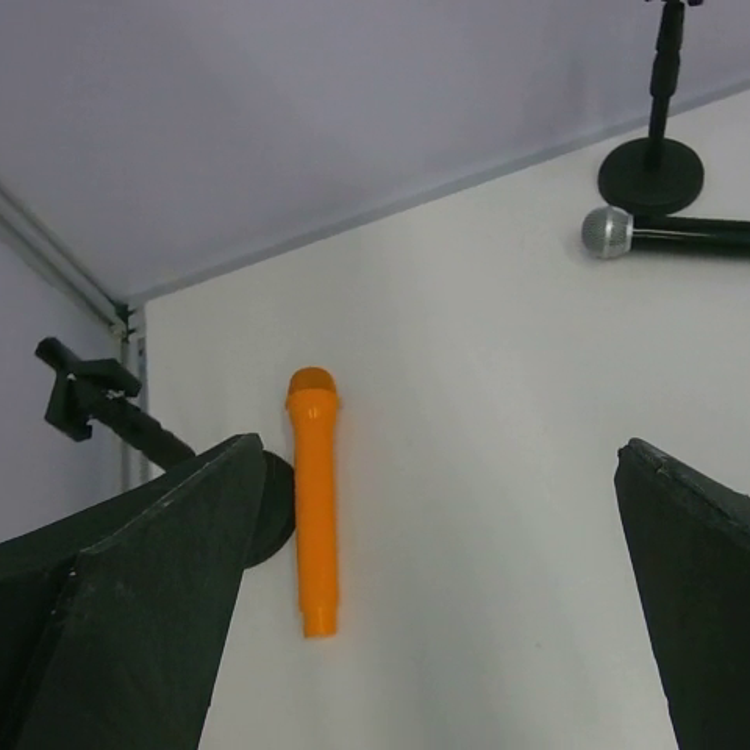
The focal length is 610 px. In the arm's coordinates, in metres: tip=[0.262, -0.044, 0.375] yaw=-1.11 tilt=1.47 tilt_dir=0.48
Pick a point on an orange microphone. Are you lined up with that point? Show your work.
Orange microphone: pixel (311, 500)
Where the gripper would land if lowered straight down: (530, 675)
Error right in the image: about -0.167 m
Error up in the image: about 0.130 m
Image right, in the arm's axes = (cos(yaw), sin(yaw)) = (cos(-1.11), sin(-1.11)) = (0.445, -0.896)
Image up, in the arm's axes = (-sin(yaw), cos(yaw)) = (0.896, 0.445)
Move = error right * image right + error up * image up = -0.167 * (0.445, -0.896) + 0.130 * (0.896, 0.445) = (0.042, 0.207) m
Target = tip + move = (0.262, -0.044) + (0.042, 0.207) = (0.304, 0.163) m
Length of the move = sqrt(0.042^2 + 0.207^2) = 0.211 m
Lined up (within 0.02 m)? 0.211 >= 0.02, so no
